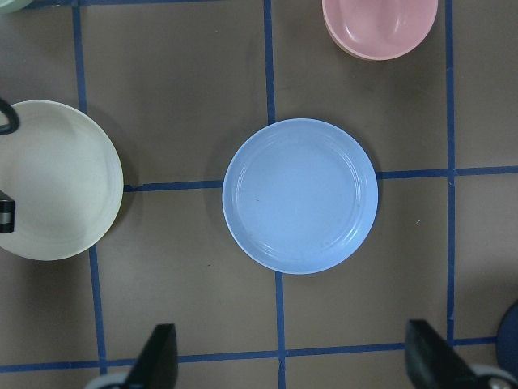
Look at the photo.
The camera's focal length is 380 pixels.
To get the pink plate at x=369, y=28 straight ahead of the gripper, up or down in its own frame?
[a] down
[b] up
b

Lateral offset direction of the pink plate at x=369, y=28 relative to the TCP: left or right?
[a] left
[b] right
b

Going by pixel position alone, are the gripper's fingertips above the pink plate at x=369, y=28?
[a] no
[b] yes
a

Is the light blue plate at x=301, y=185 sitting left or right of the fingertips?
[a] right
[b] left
a

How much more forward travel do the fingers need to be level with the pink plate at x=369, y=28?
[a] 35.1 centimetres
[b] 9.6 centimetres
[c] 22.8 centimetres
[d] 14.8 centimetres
a

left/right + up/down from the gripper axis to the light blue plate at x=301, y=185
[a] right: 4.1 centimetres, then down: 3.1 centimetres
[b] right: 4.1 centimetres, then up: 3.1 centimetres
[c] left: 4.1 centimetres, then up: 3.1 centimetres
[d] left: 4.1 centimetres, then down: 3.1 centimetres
b

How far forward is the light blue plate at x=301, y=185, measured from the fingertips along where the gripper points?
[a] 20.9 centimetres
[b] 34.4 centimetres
b

